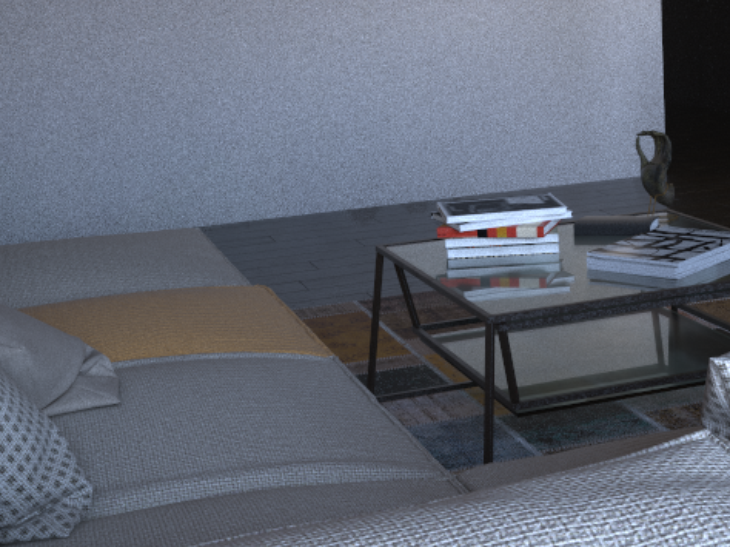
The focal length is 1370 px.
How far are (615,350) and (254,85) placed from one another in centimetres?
330

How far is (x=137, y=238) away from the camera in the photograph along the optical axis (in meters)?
3.64

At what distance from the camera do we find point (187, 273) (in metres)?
3.24

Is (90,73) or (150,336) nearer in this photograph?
(150,336)

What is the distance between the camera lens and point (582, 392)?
258cm

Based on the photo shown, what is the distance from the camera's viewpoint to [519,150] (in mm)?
6274

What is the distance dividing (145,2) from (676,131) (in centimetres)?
355

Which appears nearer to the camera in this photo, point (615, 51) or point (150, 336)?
point (150, 336)

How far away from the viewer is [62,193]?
580cm

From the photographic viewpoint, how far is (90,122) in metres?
5.77

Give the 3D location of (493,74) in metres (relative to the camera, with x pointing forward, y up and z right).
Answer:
(6.17, 0.90, 0.58)

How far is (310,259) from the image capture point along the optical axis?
510 centimetres

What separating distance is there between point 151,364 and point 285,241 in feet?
10.5

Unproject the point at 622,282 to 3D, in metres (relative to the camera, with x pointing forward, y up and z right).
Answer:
(2.63, -0.02, 0.50)

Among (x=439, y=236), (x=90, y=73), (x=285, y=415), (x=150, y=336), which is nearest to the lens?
(x=285, y=415)

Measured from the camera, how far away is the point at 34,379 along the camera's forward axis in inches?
77.0

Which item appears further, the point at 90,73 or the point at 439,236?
the point at 90,73

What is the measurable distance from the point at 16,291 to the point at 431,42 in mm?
3311

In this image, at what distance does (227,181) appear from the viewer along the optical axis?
19.5 feet

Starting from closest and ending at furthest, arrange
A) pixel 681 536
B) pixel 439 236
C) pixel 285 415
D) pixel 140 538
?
1. pixel 681 536
2. pixel 140 538
3. pixel 285 415
4. pixel 439 236

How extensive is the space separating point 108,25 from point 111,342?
11.4 feet

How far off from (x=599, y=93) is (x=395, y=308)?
2512 millimetres

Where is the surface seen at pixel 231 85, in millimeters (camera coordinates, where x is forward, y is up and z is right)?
(5885, 797, -558)
